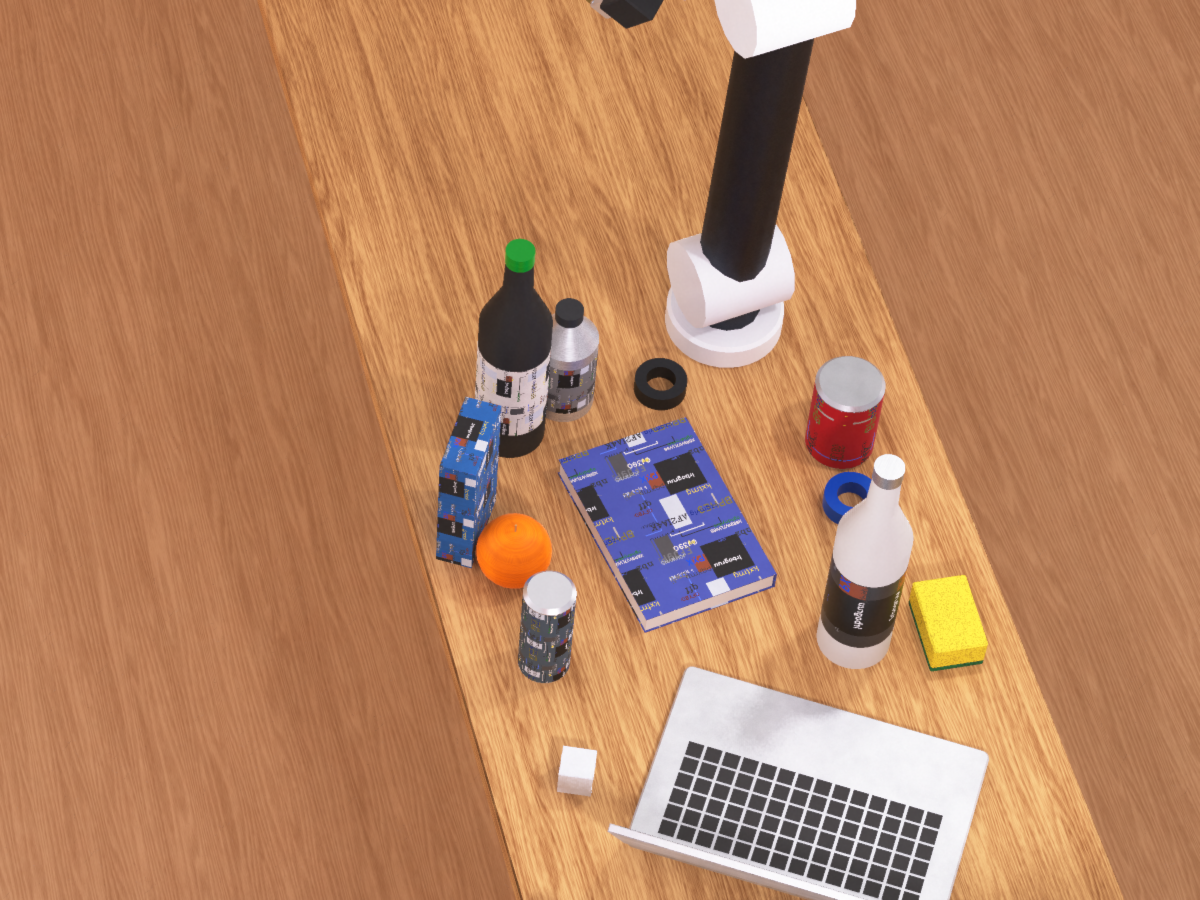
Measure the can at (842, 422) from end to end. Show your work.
Physical size ≈ 12.5 cm
Edges: (834, 468), (855, 357)
Apparent size = √((855 - 834)² + (468 - 357)²) = 113 px
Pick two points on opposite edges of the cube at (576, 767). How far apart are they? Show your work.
Physical size ≈ 4.4 cm
Edges: (573, 793), (580, 748)
Apparent size = √((580 - 573)² + (793 - 748)²) = 46 px
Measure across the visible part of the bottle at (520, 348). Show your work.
Physical size ≈ 7.4 cm
Edges: (478, 345), (550, 351)
Apparent size = √((550 - 478)² + (351 - 345)²) = 72 px
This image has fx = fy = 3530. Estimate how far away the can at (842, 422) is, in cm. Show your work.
Distance = focal length × physical size / apparent size = 3530 × 12.5 / 113 = 390.5 cm
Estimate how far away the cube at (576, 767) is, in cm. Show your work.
Distance = focal length × physical size / apparent size = 3530 × 4.4 / 46 = 337.7 cm
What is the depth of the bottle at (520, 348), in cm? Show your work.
Distance = focal length × physical size / apparent size = 3530 × 7.4 / 72 = 362.8 cm
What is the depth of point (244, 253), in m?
4.81
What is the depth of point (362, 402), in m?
4.67
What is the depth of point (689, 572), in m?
3.64
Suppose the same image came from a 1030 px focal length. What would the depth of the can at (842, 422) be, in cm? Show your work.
Distance = focal length × physical size / apparent size = 1030 × 12.5 / 113 = 113.9 cm
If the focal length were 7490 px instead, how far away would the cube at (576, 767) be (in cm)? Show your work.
Distance = focal length × physical size / apparent size = 7490 × 4.4 / 46 = 716.4 cm
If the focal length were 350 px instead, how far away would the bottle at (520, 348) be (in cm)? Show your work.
Distance = focal length × physical size / apparent size = 350 × 7.4 / 72 = 36.0 cm
